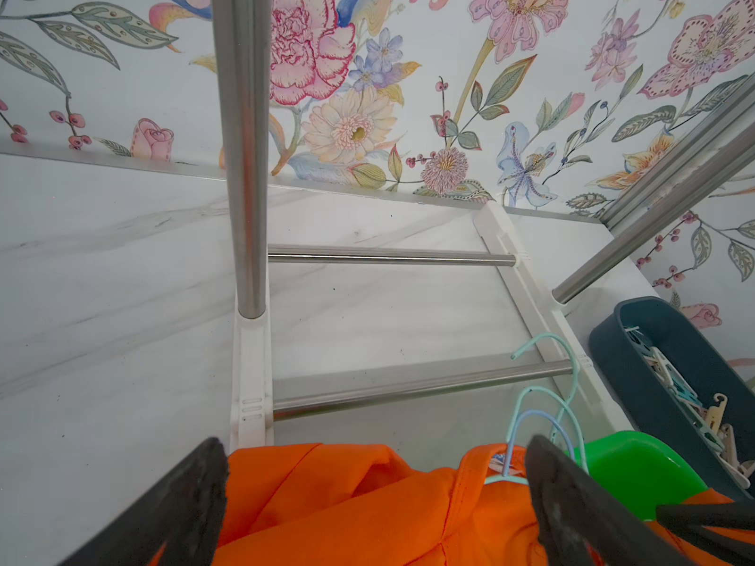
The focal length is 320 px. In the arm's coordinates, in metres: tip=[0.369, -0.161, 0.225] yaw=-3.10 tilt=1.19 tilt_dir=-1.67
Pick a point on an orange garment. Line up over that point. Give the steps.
Orange garment: pixel (323, 503)
Going straight down, the gripper lands at: (319, 501)
Offset right in the picture ≈ 0.002 m
Offset up in the picture ≈ -0.001 m
Picture right, in the arm's axes = (cos(yaw), sin(yaw)) = (cos(-3.10), sin(-3.10)) = (-0.999, -0.042)
Picture up, in the arm's axes = (-sin(yaw), cos(yaw)) = (0.042, -0.999)
Move = offset right × picture right + offset up × picture up = 0.002 × (-0.999, -0.042) + (-0.001) × (0.042, -0.999) = (-0.002, 0.001) m
New position = tip + move = (0.369, -0.161) + (-0.002, 0.001) = (0.367, -0.160) m
Distance to move = √((-0.002)² + 0.001²) = 0.002 m
Lined up already (within 0.02 m)? 0.002 < 0.02, so yes
